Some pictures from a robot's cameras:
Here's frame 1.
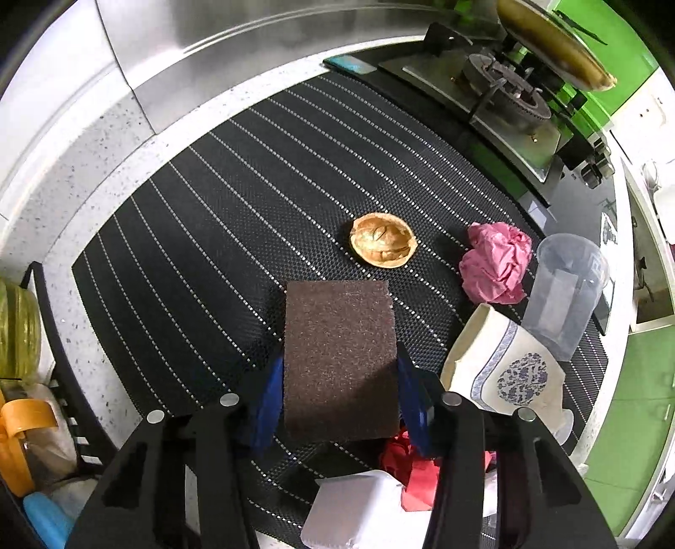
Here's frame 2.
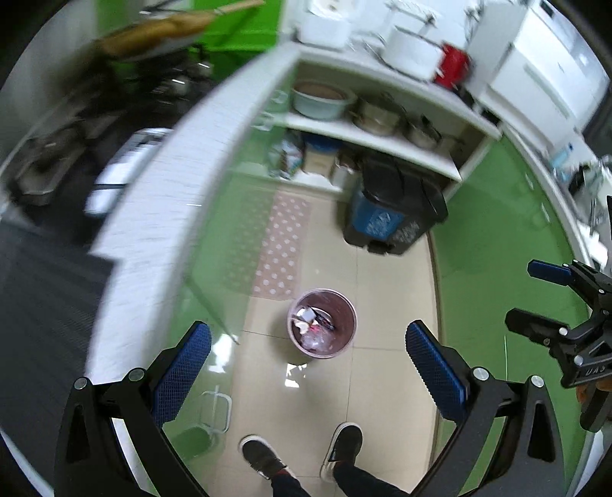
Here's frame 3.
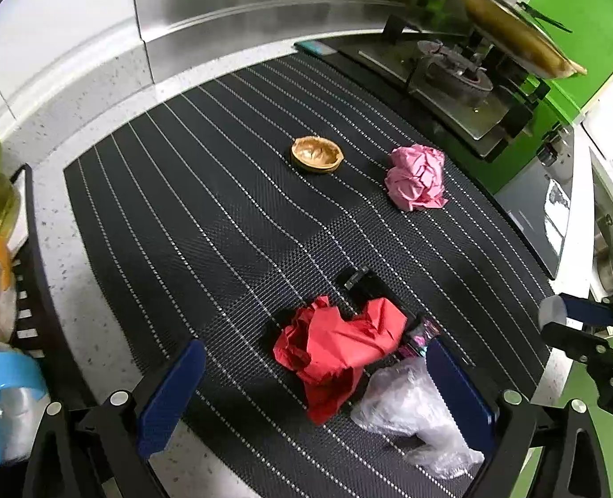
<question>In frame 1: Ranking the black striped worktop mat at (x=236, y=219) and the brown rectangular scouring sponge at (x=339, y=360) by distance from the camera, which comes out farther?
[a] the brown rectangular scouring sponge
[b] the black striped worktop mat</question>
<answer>[b] the black striped worktop mat</answer>
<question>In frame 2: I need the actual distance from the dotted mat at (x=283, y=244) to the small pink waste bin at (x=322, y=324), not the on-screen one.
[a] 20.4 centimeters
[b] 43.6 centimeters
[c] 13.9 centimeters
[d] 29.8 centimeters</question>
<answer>[b] 43.6 centimeters</answer>
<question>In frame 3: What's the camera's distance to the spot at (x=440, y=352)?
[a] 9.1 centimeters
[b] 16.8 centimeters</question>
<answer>[a] 9.1 centimeters</answer>
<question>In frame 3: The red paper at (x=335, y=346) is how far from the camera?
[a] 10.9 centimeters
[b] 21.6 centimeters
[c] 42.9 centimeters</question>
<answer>[a] 10.9 centimeters</answer>
